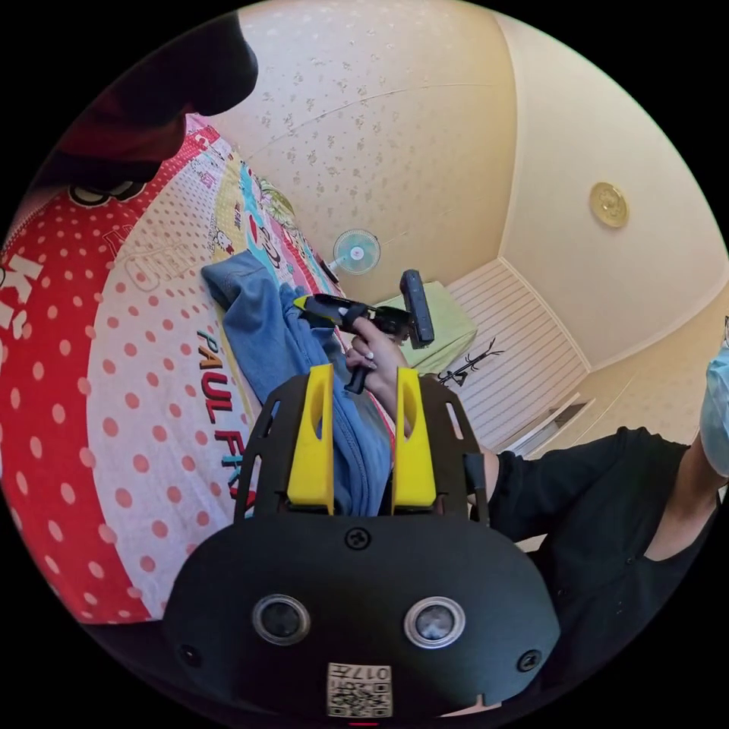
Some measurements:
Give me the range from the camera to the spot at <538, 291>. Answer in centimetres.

215 cm

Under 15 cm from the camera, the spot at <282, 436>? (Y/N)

Y

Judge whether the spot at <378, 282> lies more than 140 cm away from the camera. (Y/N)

Y

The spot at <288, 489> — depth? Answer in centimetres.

6 cm

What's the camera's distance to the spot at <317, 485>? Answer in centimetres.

6 cm

